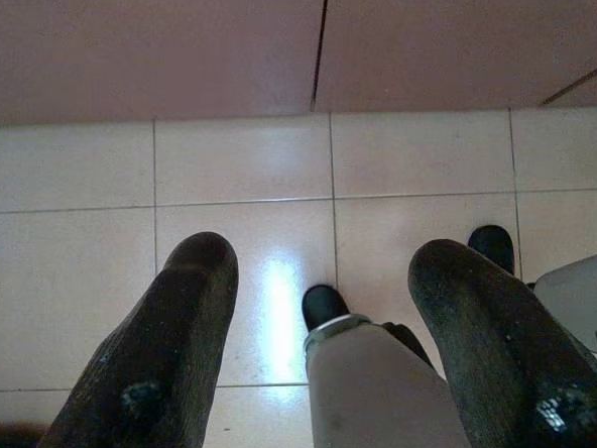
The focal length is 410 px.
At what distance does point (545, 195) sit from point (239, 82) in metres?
0.504

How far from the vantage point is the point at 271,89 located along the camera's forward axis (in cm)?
54.1

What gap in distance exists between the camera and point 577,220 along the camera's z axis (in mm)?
641

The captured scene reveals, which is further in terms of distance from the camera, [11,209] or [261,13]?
[11,209]

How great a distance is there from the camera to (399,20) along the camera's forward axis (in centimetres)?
39.2

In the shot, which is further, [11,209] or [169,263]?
[11,209]

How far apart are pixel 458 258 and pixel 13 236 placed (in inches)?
30.56

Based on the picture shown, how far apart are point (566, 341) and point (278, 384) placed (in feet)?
2.096

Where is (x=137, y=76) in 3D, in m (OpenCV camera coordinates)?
(-0.193, -0.177, 0.485)

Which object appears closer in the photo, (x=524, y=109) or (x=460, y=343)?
(x=460, y=343)

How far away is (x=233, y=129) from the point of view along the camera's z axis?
0.666 meters

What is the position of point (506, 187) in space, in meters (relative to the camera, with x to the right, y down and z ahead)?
(0.332, -0.059, 0.647)

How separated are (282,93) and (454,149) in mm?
295

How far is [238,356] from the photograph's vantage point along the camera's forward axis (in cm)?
65.0

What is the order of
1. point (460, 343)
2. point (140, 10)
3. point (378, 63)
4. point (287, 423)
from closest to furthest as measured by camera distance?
point (460, 343) < point (140, 10) < point (378, 63) < point (287, 423)

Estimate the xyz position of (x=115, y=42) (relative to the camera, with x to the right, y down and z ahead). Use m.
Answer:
(-0.187, -0.184, 0.410)

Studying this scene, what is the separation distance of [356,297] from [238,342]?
20.2 centimetres

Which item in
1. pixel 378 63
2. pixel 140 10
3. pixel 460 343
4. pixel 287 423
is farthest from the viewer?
pixel 287 423

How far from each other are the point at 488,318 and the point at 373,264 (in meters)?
0.591

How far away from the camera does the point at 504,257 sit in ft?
2.079

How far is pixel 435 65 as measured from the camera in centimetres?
48.3

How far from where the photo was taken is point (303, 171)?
662 mm

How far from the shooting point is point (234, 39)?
417mm
